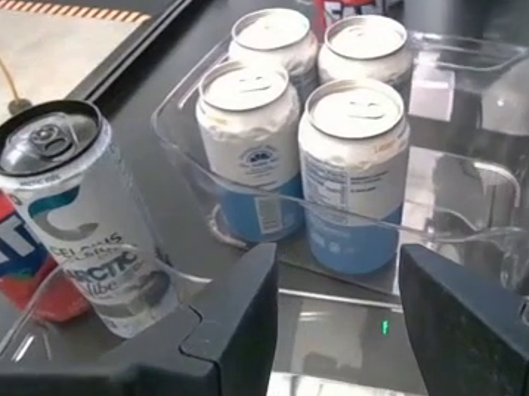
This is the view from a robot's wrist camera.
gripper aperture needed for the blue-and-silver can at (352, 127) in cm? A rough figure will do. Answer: about 6 centimeters
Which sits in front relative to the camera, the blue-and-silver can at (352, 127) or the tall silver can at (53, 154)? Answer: the tall silver can
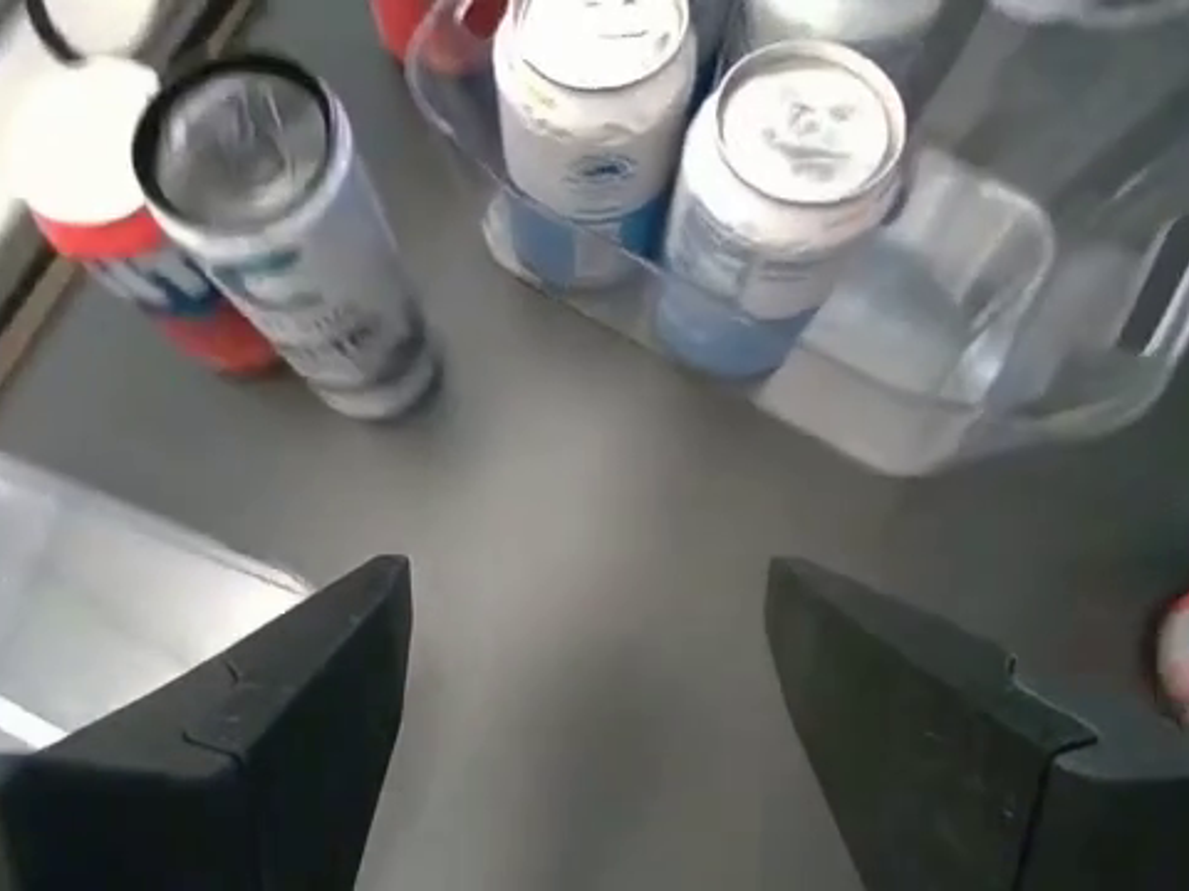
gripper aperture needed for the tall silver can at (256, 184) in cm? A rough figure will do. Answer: about 5 centimeters
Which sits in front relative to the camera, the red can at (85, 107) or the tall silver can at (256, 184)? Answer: the tall silver can
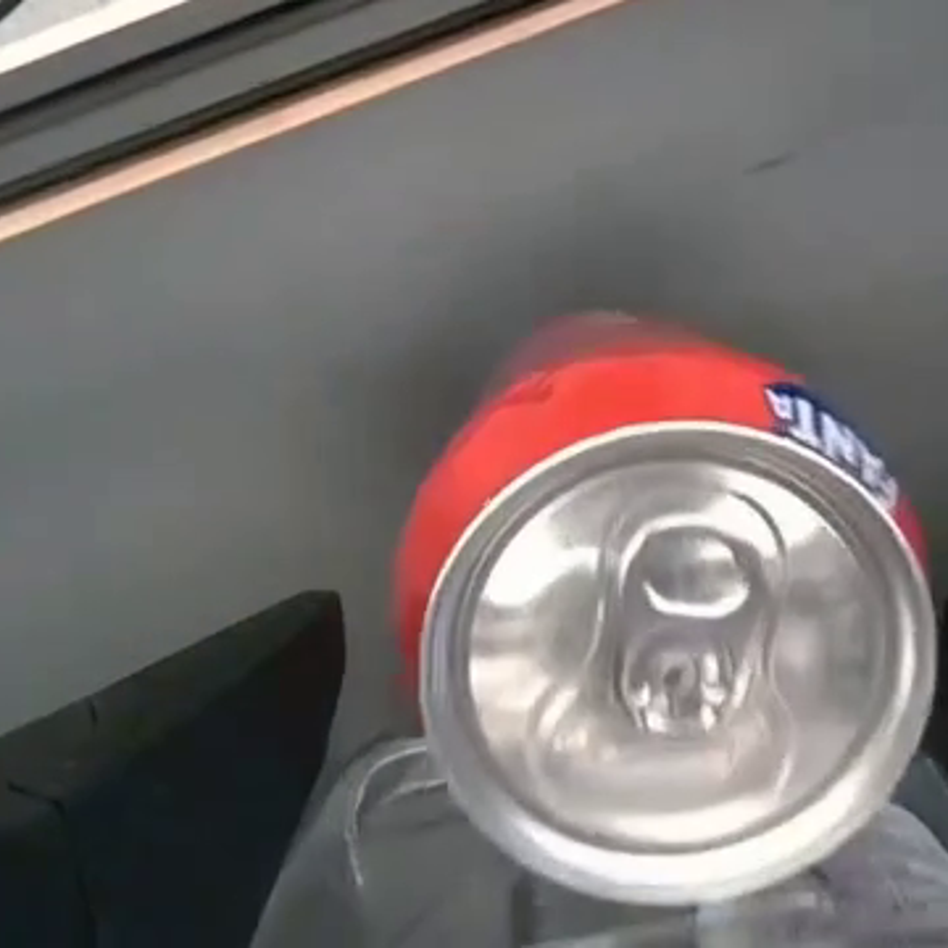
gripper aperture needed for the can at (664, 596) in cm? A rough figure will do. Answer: about 6 centimeters
